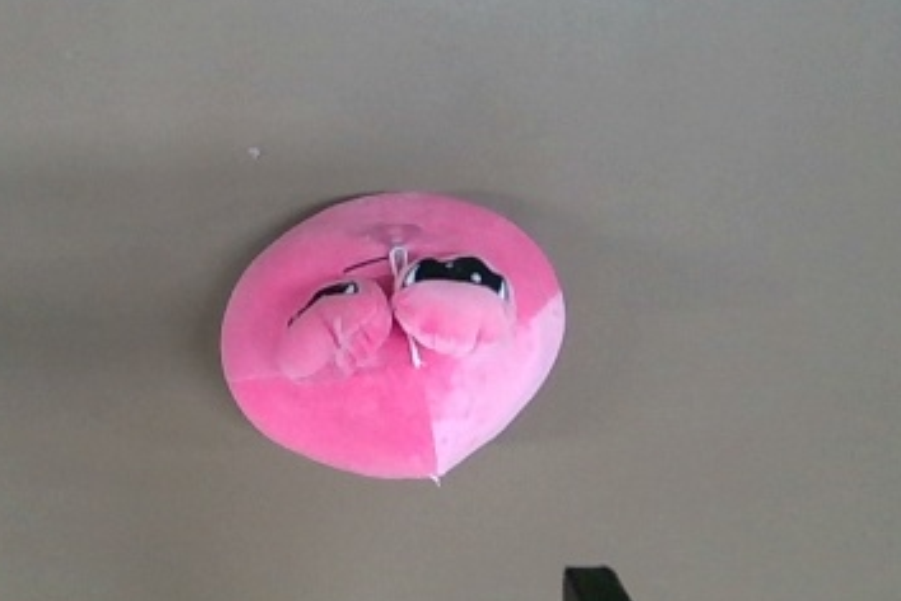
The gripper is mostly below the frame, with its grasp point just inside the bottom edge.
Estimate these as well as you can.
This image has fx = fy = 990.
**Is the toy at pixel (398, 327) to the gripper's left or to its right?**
right

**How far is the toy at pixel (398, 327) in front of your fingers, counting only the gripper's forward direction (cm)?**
approximately 28.4 cm

